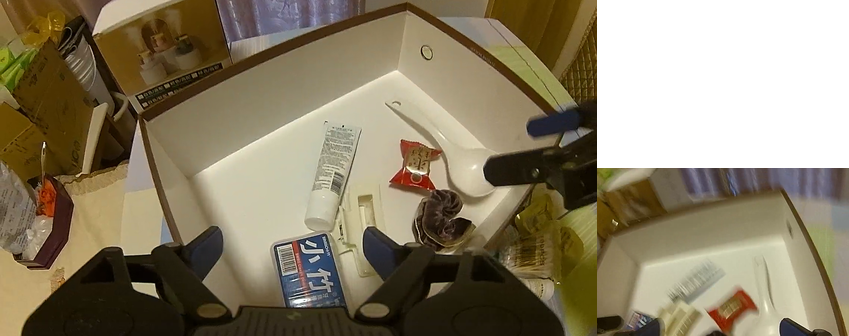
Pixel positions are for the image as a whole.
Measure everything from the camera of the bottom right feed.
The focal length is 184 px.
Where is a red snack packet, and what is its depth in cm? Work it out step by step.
Pixel: (733, 307)
Edge pixels: (716, 323), (749, 296)
Size in the image = √((749 - 716)² + (323 - 296)²) = 43 px
Actual size ≈ 6.2 cm
Depth = focal length · actual size / size in the image = 184 · 6.2 / 43 = 26.5 cm
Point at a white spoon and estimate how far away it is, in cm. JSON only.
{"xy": [765, 321], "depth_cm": 25.8}
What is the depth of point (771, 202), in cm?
27.6
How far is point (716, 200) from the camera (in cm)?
27.5
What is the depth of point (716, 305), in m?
0.271
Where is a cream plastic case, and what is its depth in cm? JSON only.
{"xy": [679, 326], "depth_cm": 27.0}
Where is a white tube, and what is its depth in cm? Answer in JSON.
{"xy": [696, 282], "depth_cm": 31.3}
